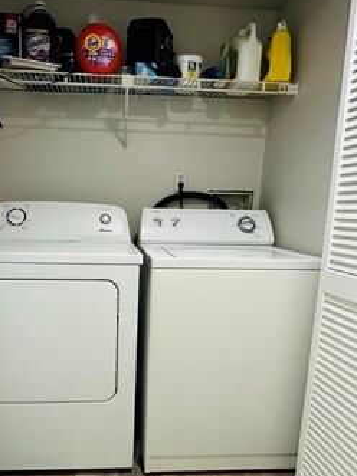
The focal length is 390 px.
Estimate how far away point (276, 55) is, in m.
2.04
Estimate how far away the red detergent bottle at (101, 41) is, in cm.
198.7
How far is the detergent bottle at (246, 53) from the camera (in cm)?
202.3
